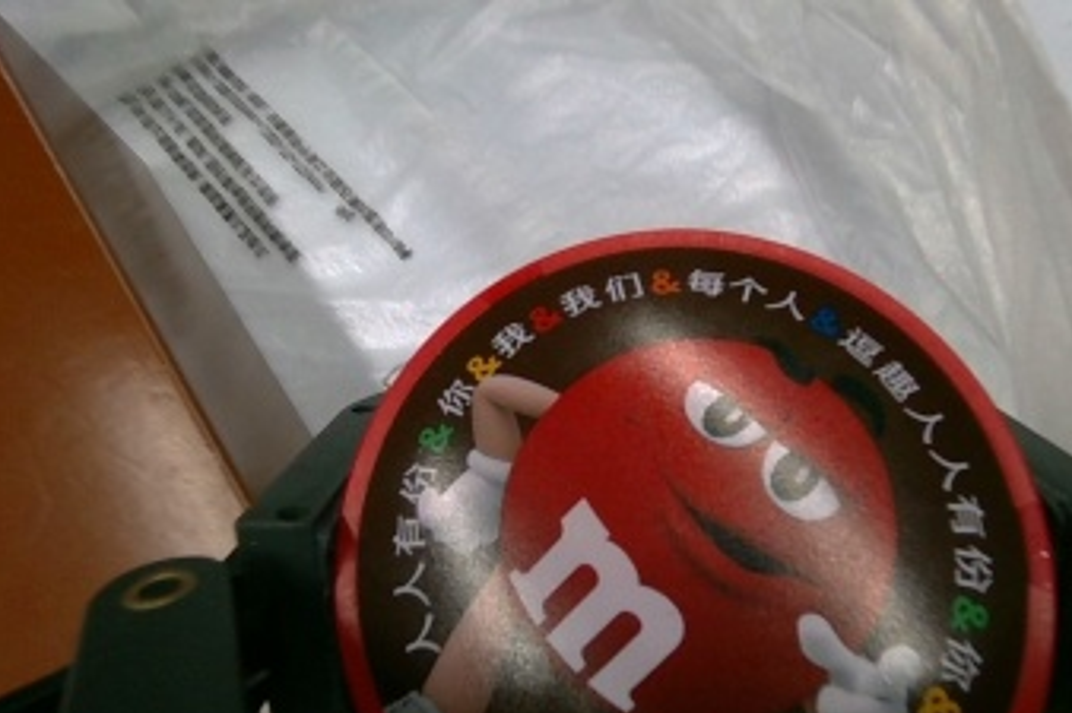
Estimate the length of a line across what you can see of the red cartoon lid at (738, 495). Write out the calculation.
True span ≈ 6.5 cm
Edges: (347, 495), (1035, 495)
Apparent span = 1035 - 347 = 688 px
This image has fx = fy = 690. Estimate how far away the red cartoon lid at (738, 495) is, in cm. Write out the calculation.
Depth = focal length × true span / apparent span = 690 × 6.5 / 688 = 6.5 cm
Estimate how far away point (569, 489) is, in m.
0.065
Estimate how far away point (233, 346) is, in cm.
12.8
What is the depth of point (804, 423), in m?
0.065
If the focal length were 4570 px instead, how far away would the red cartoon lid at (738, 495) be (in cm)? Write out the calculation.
Depth = focal length × true span / apparent span = 4570 × 6.5 / 688 = 43.2 cm
